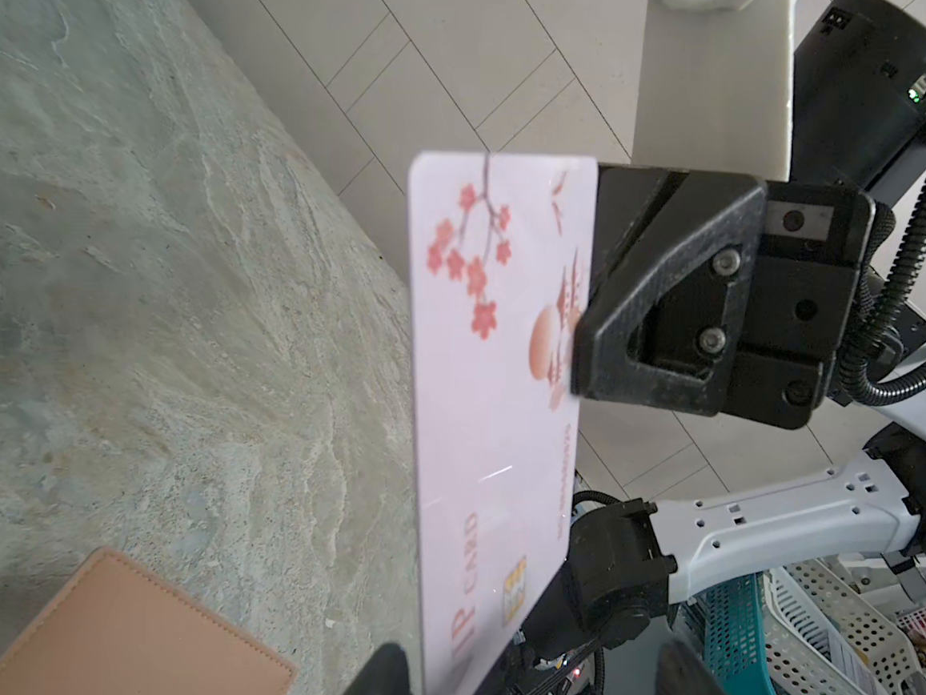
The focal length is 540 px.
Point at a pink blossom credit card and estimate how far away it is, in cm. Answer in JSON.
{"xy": [501, 212], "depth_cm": 7.6}
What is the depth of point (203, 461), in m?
0.318
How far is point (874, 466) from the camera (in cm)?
42.6
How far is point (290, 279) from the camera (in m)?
0.475
